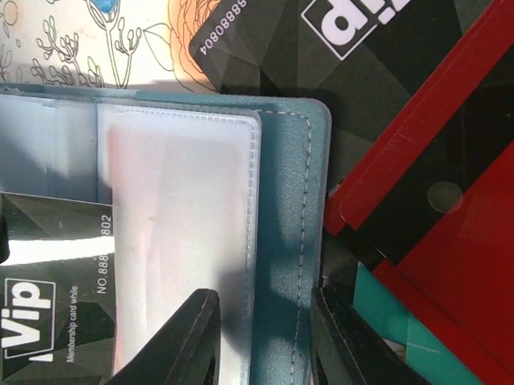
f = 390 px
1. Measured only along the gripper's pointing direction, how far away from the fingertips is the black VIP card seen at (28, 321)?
Around 1.6 centimeters.
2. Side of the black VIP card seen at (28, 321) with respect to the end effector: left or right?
Left.
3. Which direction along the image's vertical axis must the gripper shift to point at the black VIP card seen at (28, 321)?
Down.
